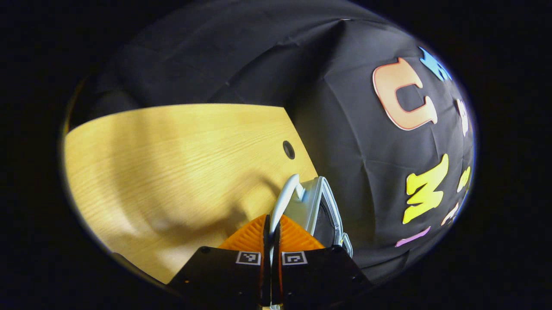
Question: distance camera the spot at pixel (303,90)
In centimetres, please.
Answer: 37.8 cm from the camera.

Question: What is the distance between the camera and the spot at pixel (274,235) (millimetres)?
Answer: Somewhere near 98 mm.

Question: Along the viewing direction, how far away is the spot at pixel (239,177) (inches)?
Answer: Approximately 6.4 in.

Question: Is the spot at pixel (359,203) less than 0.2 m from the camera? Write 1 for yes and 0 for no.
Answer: 0

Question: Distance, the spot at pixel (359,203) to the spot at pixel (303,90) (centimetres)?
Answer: About 51.2 cm apart.

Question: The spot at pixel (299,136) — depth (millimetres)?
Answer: 439 mm.

